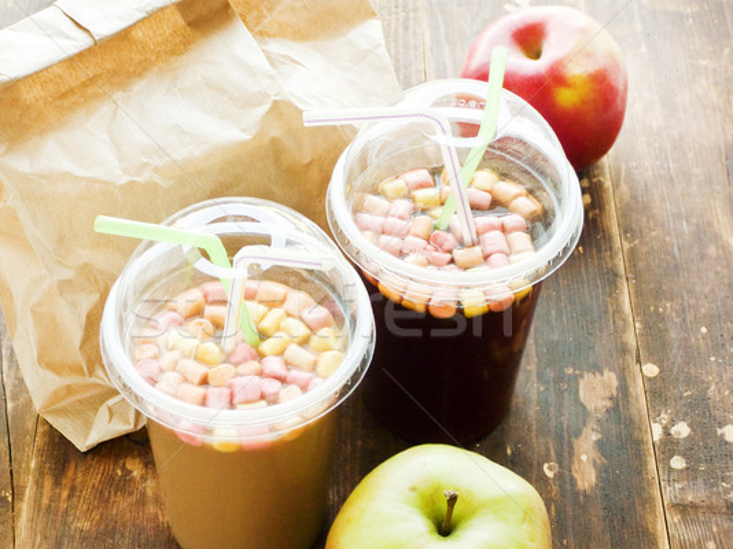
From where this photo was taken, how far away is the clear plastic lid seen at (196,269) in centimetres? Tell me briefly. Roughly 58.5 centimetres from the viewpoint.
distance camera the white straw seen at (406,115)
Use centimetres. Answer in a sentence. It's 56.4 centimetres away.
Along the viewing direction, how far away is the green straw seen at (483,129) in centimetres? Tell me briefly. 58.2 centimetres, roughly.
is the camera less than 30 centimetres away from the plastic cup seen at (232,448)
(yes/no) no
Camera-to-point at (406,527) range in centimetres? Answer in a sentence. That's 53.3 centimetres.
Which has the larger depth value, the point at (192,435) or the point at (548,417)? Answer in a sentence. That's the point at (548,417).
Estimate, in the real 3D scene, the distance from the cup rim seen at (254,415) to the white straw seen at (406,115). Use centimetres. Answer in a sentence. It's about 13.0 centimetres.
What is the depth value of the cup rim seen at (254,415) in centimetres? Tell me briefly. About 51.8 centimetres.
